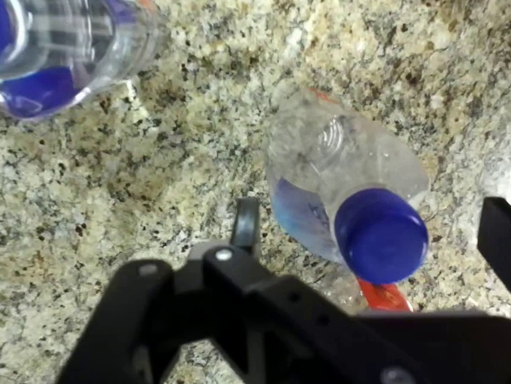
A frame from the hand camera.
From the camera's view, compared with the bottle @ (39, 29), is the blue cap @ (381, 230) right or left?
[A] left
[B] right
B
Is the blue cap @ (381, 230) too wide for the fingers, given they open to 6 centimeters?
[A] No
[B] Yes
A
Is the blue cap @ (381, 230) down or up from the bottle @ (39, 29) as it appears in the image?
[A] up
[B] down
B
